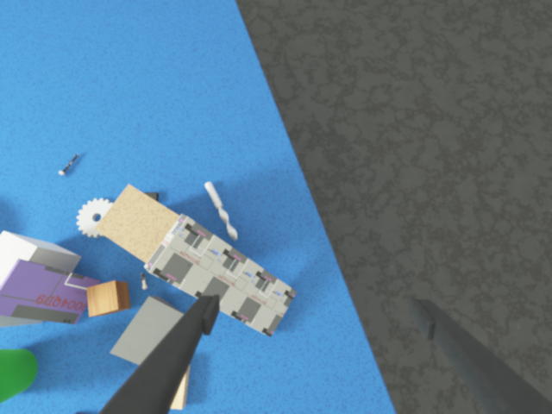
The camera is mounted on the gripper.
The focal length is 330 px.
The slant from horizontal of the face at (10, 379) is 83 degrees.
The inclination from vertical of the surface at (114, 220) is 90 degrees.
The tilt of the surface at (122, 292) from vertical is 0 degrees.
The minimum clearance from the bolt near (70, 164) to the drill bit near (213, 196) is 19 cm.
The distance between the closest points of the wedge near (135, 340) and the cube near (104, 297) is 2 cm.
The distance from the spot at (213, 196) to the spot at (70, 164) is 22 cm.
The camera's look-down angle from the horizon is 74 degrees.
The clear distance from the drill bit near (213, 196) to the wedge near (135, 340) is 11 cm.
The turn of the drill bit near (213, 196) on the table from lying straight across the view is 62 degrees.
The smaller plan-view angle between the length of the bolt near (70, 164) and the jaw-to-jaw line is 61 degrees.
